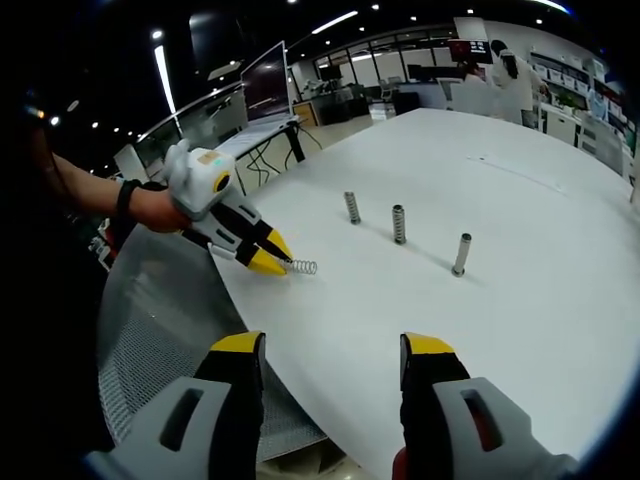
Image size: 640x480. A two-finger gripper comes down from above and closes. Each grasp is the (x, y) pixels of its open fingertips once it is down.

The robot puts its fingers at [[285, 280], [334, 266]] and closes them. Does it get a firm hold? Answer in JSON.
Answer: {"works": true}

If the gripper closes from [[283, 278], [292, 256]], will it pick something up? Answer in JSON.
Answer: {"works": false, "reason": "misses"}

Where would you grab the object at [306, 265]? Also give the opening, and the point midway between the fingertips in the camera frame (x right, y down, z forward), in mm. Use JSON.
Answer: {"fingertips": [[306, 257], [312, 293]], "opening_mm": 66, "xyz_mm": [-25, 39, 280]}

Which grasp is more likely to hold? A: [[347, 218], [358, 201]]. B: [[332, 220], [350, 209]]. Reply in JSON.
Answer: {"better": "A", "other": "finger_hits_object"}

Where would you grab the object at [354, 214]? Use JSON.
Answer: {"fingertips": [[334, 215], [371, 203]]}

